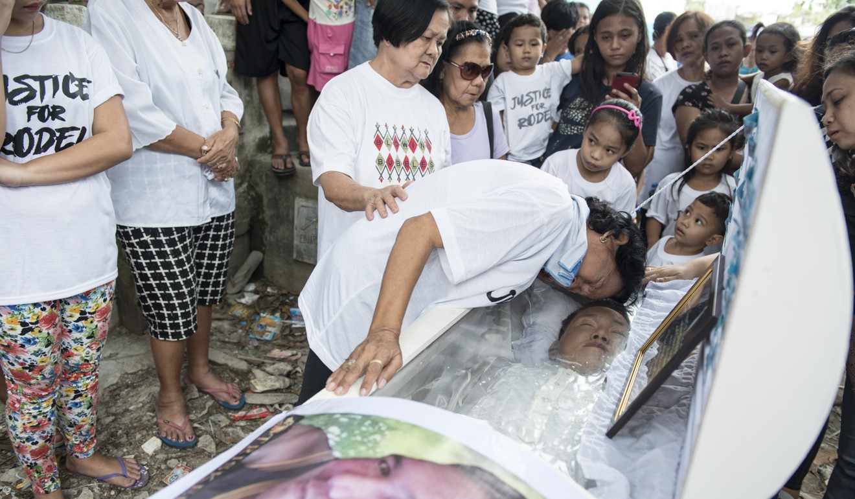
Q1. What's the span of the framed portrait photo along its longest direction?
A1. 0.36m

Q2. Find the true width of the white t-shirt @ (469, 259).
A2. 0.52m

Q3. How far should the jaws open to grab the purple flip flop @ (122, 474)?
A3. 0.08m

